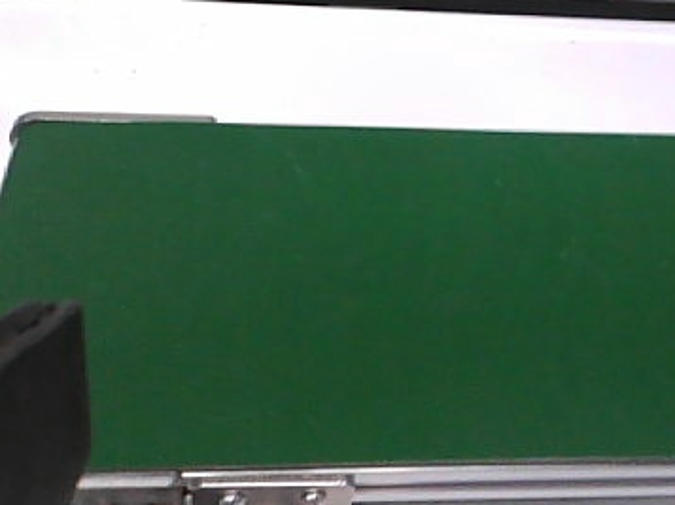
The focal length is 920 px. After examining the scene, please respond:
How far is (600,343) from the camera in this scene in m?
0.324

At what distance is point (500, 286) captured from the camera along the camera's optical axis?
1.108 feet

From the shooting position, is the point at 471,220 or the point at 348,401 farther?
the point at 471,220

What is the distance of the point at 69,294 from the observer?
0.325 meters

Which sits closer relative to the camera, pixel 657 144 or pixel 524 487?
pixel 524 487

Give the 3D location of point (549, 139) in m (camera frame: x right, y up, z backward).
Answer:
(0.090, 0.048, -0.388)

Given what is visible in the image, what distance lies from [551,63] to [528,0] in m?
0.054

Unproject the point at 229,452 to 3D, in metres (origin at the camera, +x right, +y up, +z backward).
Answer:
(-0.032, -0.060, -0.292)

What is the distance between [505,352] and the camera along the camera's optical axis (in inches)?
12.58

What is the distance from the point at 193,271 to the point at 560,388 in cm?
13.3

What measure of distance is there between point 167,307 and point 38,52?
0.811 ft

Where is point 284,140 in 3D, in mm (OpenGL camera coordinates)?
(-22, 46, -380)

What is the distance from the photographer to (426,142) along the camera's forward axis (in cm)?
38.4

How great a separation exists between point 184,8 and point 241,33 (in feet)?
0.130

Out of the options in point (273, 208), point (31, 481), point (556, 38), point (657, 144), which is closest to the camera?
point (31, 481)

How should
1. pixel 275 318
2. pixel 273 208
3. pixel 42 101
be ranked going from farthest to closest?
pixel 42 101 > pixel 273 208 > pixel 275 318

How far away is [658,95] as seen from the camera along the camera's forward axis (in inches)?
20.55

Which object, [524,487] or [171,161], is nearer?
[524,487]

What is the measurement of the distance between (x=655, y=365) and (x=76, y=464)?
0.257 meters

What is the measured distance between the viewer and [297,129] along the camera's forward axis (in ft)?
1.260

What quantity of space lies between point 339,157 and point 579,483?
0.154 meters

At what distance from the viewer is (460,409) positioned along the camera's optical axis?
1.001ft

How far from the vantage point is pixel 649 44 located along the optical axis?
0.552 metres
